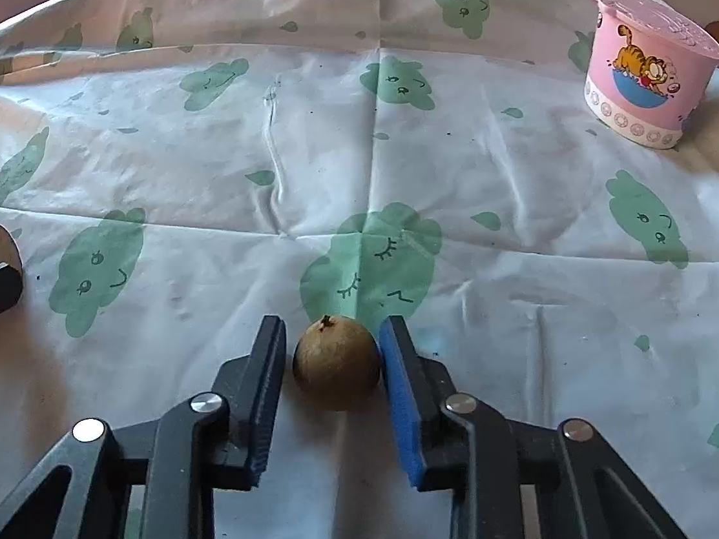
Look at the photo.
- Which half of the frame is the better place to drop a tool that must not touch the part of the pink tin at pixel 638,84, right or left?
[A] left
[B] right
- [A] left
- Which image direction, right or left, takes a centred tool toward the pink tin at pixel 638,84?
[A] right
[B] left
- [A] right
